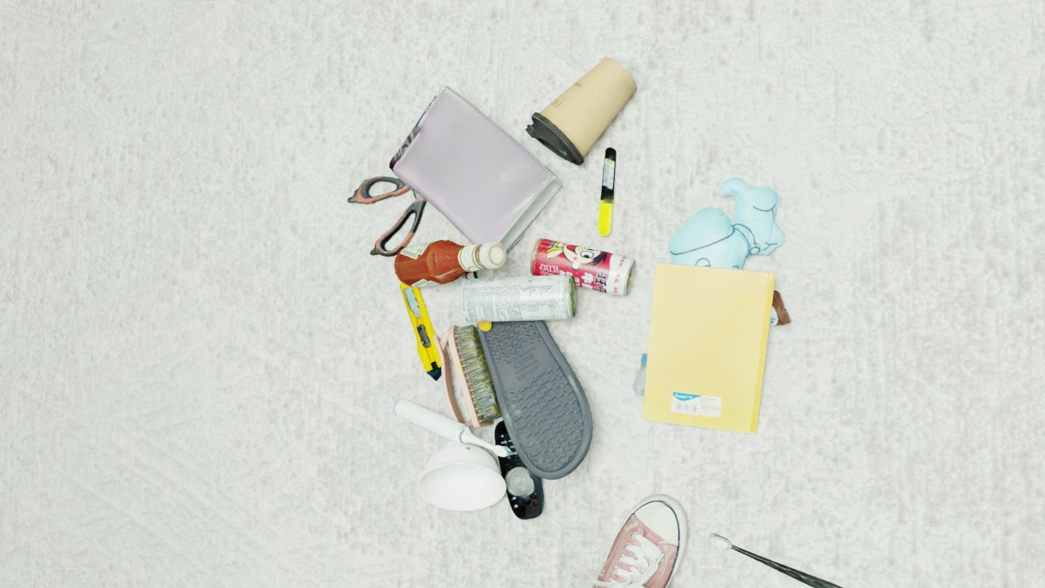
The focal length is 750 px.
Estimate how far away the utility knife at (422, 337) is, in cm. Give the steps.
Edges: (410, 285), (437, 379)
Real span parallel to the image plane ≈ 14.1 cm
Span in the image = √((437 − 410)² + (379 − 285)²) = 98 px
Depth = focal length × real span / span in the image = 750 × 14.1 / 98 = 107.9 cm
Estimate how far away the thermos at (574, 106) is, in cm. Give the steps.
Edges: (615, 61), (550, 149)
Real span parallel to the image plane ≈ 14.7 cm
Span in the image = √((615 − 550)² + (149 − 61)²) = 109 px
Depth = focal length × real span / span in the image = 750 × 14.7 / 109 = 101.1 cm
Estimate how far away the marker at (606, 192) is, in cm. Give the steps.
Edges: (611, 147), (603, 236)
Real span parallel to the image plane ≈ 12.1 cm
Span in the image = √((611 − 603)² + (236 − 147)²) = 89 px
Depth = focal length × real span / span in the image = 750 × 12.1 / 89 = 102.0 cm
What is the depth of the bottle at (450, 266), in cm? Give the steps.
Edges: (395, 272), (506, 249)
Real span parallel to the image plane ≈ 15.1 cm
Span in the image = √((506 − 395)² + (272 − 249)²) = 113 px
Depth = focal length × real span / span in the image = 750 × 15.1 / 113 = 100.2 cm
